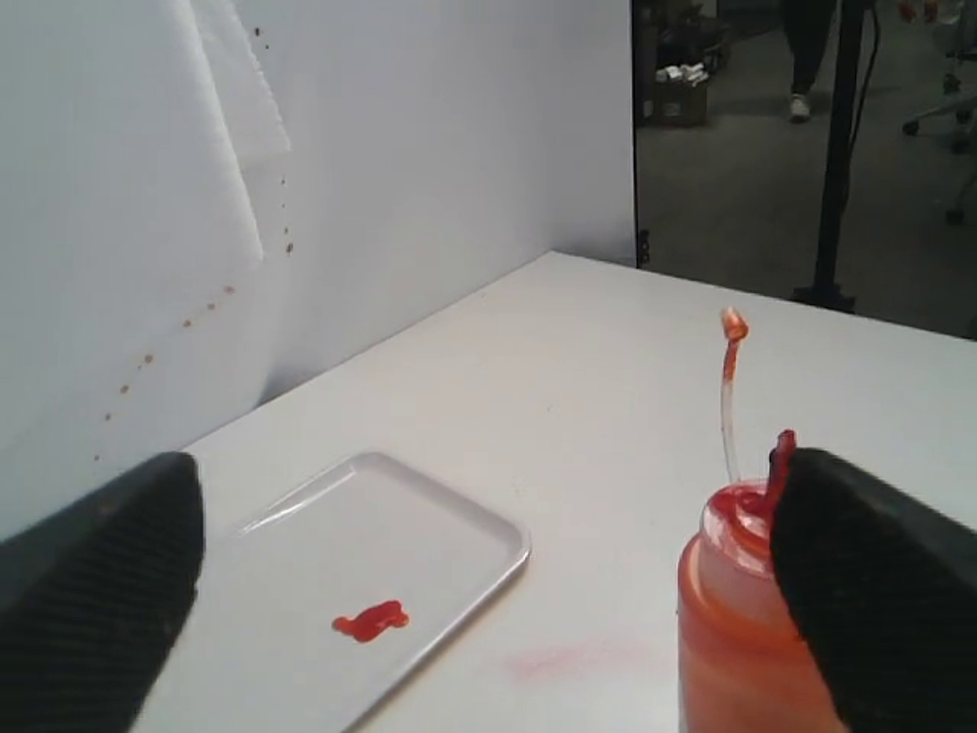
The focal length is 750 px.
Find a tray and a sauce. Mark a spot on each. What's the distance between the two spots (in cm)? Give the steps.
Tray: pixel (460, 527), depth ≈ 52.5 cm
Sauce: pixel (370, 620), depth ≈ 46.4 cm
Offset in the image plane ≈ 6.7 cm
Depth offset = 52.5 - 46.4 = 6.1 cm
Straight-line distance = √(offset in the image plane² + depth offset²) = √(6.7² + 6.1²) = 9.1 cm
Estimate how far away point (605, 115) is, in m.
0.95
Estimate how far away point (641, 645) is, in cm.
42.5
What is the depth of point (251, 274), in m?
0.67
